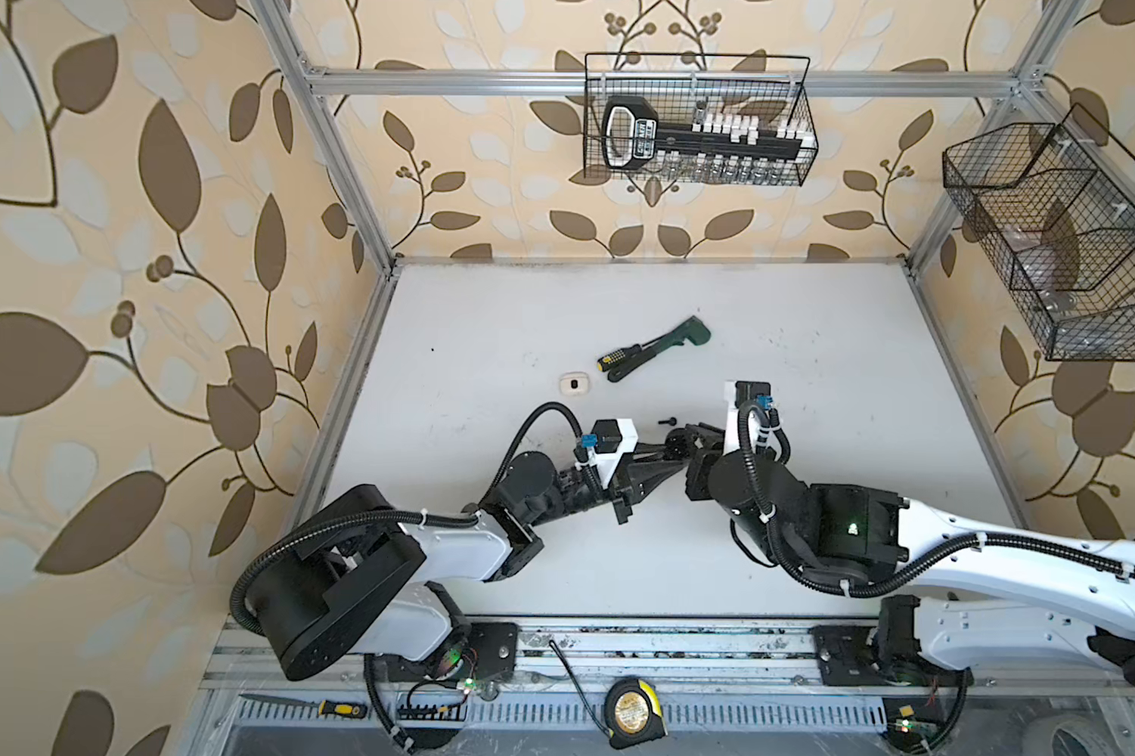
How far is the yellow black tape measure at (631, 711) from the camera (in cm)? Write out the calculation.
Real size ≈ 7.6 cm
Edge pixels: (602, 721), (660, 701)
Size in the image = √((660 - 602)² + (721 - 701)²) = 61 px
Focal length ≈ 560 px
Distance = focal length · real size / size in the image = 560 · 7.6 / 61 = 69.8 cm
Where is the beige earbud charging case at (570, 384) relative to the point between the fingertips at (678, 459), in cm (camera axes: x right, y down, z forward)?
-16.4, -6.5, 27.6
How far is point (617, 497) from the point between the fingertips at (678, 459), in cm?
10.2
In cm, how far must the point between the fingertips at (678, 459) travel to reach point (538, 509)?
19.2
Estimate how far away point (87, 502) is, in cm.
57.7
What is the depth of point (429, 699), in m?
0.743
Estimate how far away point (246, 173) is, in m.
0.818
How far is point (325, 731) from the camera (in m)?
0.706
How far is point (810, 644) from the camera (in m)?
0.769
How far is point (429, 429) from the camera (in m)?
0.972
